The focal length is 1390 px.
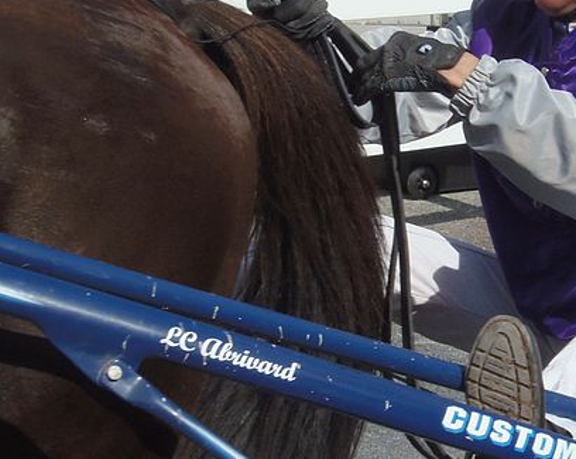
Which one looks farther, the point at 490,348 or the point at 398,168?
the point at 398,168

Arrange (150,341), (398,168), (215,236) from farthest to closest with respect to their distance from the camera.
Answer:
1. (398,168)
2. (215,236)
3. (150,341)

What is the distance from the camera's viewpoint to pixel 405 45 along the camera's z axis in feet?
7.95

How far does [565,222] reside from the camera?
2618mm

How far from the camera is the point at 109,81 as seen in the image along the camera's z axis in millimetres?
2015

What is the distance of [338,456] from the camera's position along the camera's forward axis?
8.54ft

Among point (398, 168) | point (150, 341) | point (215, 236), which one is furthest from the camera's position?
point (398, 168)

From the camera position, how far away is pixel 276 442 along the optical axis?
101 inches

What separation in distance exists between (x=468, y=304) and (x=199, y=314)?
1.11 meters

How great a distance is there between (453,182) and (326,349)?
5450 millimetres

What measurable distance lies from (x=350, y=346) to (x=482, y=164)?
812mm

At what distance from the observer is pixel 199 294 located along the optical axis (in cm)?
192

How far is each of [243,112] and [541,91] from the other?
1.61ft

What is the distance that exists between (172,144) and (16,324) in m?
0.35

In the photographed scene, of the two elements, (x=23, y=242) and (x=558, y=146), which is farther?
(x=558, y=146)

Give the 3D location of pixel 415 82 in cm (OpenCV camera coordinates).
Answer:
(22, -25, 239)

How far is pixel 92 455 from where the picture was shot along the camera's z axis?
2.00 metres

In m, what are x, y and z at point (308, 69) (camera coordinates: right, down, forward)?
(0.04, -0.28, 2.45)

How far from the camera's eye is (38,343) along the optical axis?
1932 millimetres

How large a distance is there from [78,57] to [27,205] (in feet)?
0.77

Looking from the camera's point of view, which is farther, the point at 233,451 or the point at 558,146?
the point at 558,146

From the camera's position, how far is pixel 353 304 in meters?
2.50

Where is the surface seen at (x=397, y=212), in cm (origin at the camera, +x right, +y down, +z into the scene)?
(20, -3, 256)
